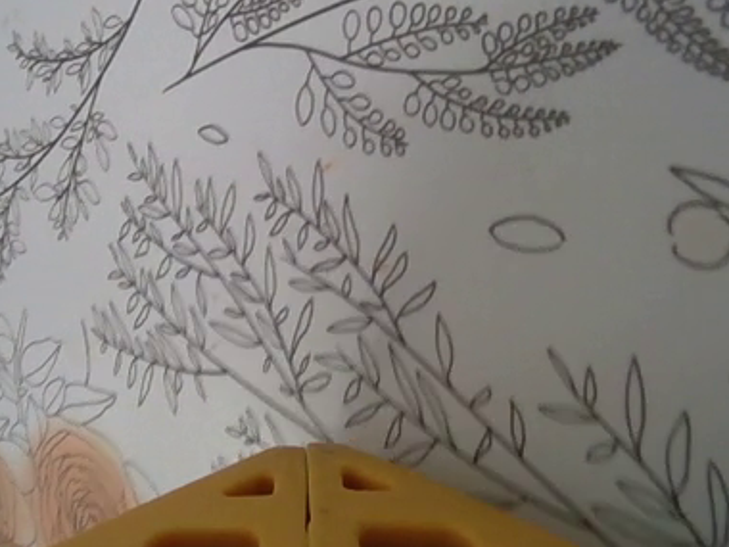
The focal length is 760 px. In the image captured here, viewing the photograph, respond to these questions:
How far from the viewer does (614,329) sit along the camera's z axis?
0.076 m

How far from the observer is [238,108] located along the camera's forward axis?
0.100 metres

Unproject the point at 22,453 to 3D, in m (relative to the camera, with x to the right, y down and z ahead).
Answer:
(-0.070, 0.037, 0.153)

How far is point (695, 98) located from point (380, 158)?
3.4 centimetres

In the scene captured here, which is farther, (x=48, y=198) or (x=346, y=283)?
(x=48, y=198)

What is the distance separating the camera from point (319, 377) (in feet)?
0.329

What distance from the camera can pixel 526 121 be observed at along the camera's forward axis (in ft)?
0.253

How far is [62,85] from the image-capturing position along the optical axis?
4.85 inches

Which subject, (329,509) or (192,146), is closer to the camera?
(329,509)

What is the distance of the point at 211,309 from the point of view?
0.362 ft

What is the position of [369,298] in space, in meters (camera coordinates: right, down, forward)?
(0.000, 0.003, 0.093)

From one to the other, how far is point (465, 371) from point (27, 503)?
0.112 m

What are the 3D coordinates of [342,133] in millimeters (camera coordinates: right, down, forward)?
(-3, -17, 91)

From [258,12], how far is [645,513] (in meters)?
0.072

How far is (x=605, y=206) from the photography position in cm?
7.4

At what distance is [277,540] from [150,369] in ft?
0.190

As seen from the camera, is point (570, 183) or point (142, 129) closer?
point (570, 183)

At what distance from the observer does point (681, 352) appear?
7.3 centimetres

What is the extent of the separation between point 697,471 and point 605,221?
0.025 m

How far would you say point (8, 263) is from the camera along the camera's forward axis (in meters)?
0.144

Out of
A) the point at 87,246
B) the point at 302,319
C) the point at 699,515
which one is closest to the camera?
the point at 699,515

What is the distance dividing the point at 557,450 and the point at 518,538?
0.013 metres

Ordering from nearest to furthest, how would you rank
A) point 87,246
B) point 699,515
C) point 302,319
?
1. point 699,515
2. point 302,319
3. point 87,246
